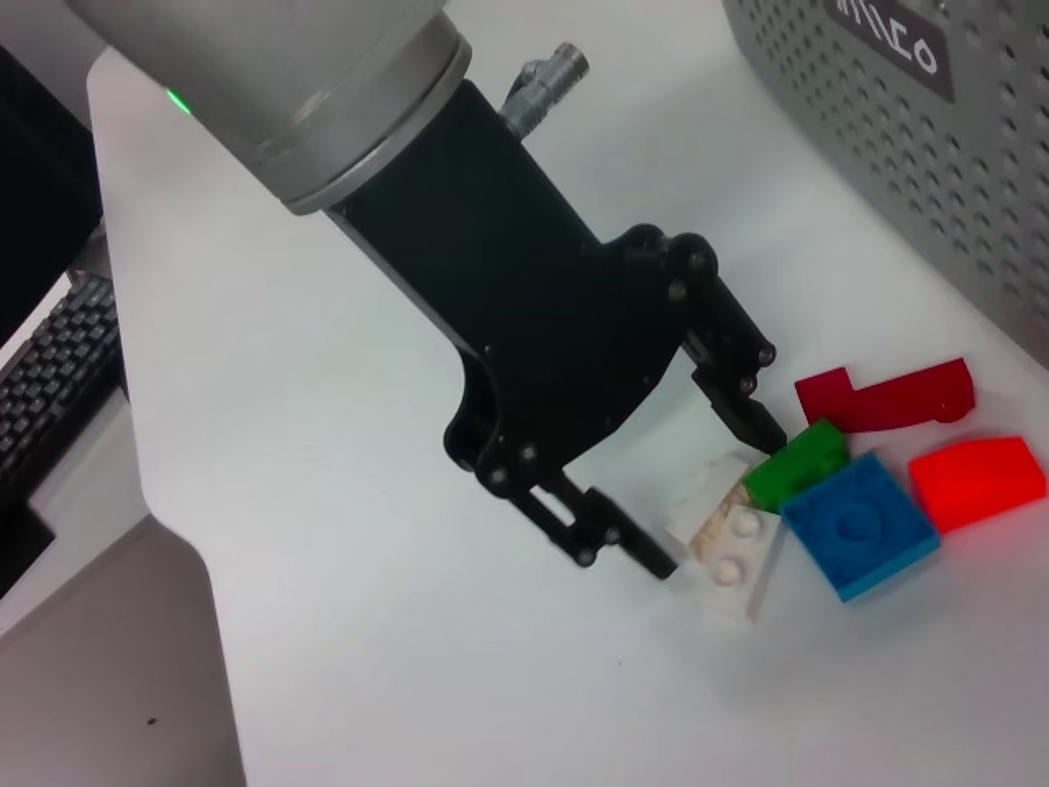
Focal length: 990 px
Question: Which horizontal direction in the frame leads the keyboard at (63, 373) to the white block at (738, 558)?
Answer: right

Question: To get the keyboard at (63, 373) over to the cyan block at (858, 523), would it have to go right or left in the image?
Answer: right

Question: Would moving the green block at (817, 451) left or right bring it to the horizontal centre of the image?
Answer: left

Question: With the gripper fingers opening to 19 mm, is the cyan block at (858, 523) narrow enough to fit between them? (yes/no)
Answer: no

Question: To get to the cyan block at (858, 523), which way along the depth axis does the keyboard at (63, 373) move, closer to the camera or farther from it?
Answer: closer

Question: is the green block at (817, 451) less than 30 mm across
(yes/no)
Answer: yes

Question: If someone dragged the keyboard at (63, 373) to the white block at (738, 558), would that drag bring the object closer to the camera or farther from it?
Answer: closer

